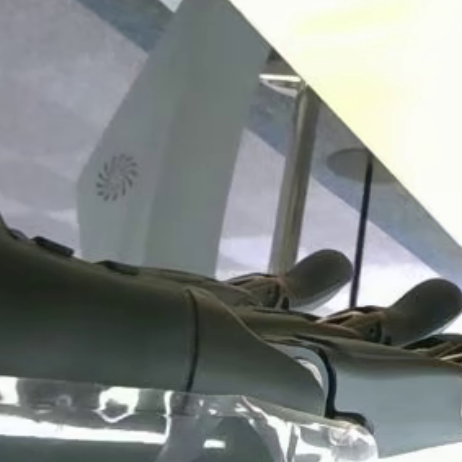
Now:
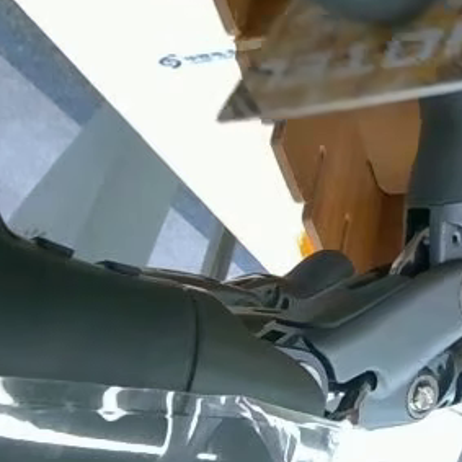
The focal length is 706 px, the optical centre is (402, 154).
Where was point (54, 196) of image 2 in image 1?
[135, 120]
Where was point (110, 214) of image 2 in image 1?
[191, 132]
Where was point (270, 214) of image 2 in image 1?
[379, 90]
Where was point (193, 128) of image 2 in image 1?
out of view
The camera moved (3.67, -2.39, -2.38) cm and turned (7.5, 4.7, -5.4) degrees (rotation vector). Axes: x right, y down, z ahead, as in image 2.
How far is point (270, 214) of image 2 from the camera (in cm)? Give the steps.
Same point in image 1: (379, 90)
Lens distortion: small
Corrected for the turn = (379, 90) rotated by (-7.5, -4.7, 5.4) degrees = (323, 178)
Parallax in x = 323 − 270 = 53 px
Pixels from centre = 323 − 402 = -79 px
Depth = (focal length × move right − pixels from centre × move ahead) / parallax = (706 × 3.67 − (-79) × (-2.38)) / 53 = (2591.02 − 188.02) / 53 = 2403 / 53 = 45.3 cm
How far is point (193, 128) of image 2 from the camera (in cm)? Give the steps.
Same point in image 1: out of view, so can't triangulate
Depth by eye ≈ 37.8 cm
